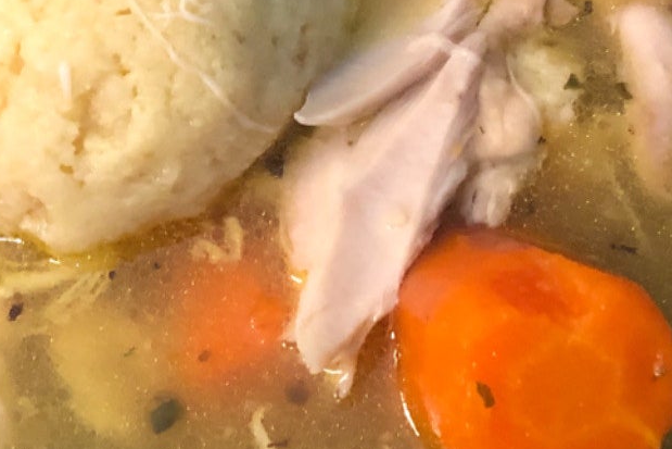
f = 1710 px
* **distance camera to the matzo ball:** 7.2 in
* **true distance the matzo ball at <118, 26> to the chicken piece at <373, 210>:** 1.4 in
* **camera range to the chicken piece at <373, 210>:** 7.6 in
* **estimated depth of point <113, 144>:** 7.3 in
